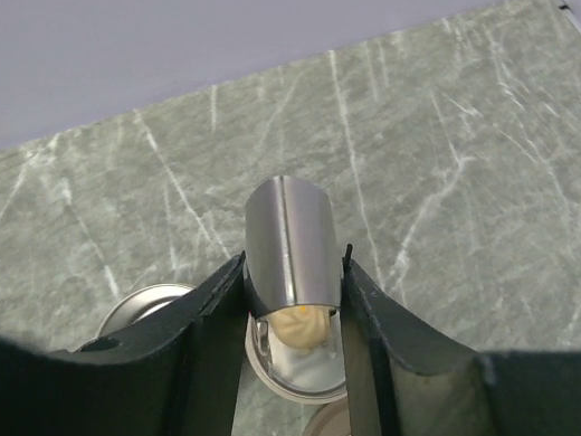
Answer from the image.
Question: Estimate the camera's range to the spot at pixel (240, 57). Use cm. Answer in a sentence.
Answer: From where the picture was taken, the spot at pixel (240, 57) is about 49.4 centimetres away.

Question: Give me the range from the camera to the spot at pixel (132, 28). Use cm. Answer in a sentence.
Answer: The estimated depth of the spot at pixel (132, 28) from the camera is 41.4 centimetres.

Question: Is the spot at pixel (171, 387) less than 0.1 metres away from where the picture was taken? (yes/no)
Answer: yes

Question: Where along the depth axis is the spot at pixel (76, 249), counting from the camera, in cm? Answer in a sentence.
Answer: The range from the camera to the spot at pixel (76, 249) is 43.6 centimetres.

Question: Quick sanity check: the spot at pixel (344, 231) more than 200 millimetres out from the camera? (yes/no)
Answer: yes

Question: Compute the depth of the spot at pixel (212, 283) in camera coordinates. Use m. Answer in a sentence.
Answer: The spot at pixel (212, 283) lies at roughly 0.115 metres from the camera.

